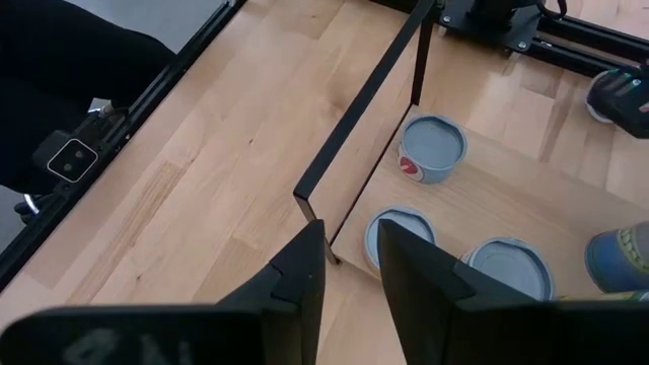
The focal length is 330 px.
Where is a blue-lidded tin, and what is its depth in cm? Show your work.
Pixel: (619, 247)
Edge pixels: (617, 230), (617, 291)
Size in pixels = 291 - 230 = 61 px
Actual size ~ 5.4 cm
Distance = focal length * actual size / size in pixels = 330 * 5.4 / 61 = 29.2 cm
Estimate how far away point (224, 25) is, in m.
0.486
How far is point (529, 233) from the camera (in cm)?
31.7
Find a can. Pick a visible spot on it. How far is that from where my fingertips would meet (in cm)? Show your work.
Where the fingertips would meet: pixel (355, 238), depth ~ 10.9 cm
Can: pixel (433, 143), depth ~ 32.8 cm
Forward = object depth - fingertip depth = 32.8 - 10.9 = 21.9 cm
Right of the fingertips ~ 10.0 cm
Down from the fingertips ~ -5.8 cm
Straight-line distance = sqrt(forward**2 + right**2 + down**2) = sqrt(21.9**2 + 10.0**2 + (-5.8)**2) = 24.8 cm
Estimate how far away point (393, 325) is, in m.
0.325
